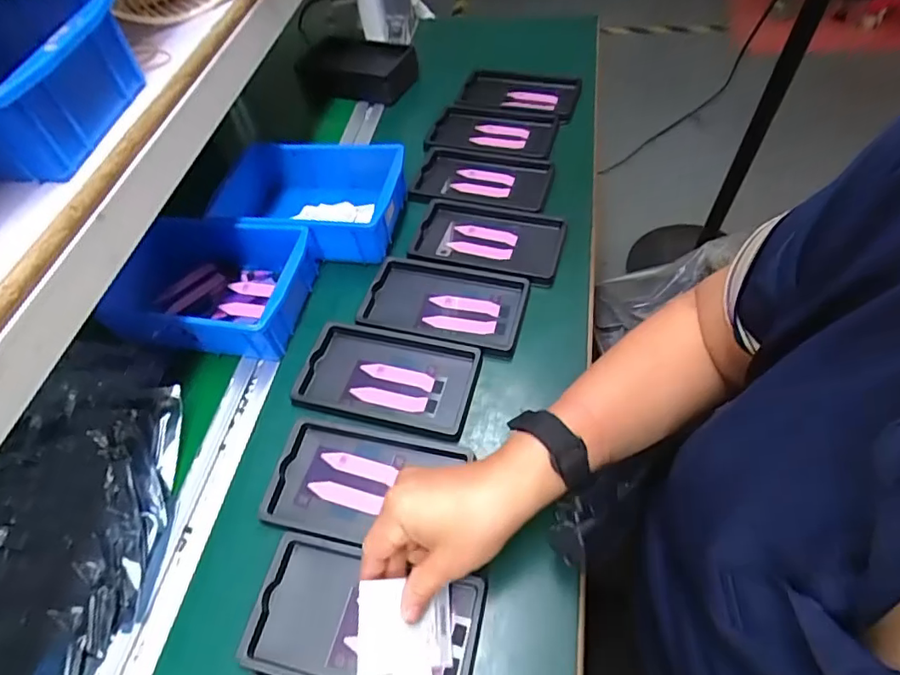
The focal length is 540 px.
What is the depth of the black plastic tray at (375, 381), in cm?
50.4
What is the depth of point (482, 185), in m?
0.660
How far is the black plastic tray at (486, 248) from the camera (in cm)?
60.3
